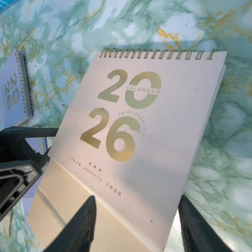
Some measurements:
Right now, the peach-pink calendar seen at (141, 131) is 5.0 cm from the gripper tips.
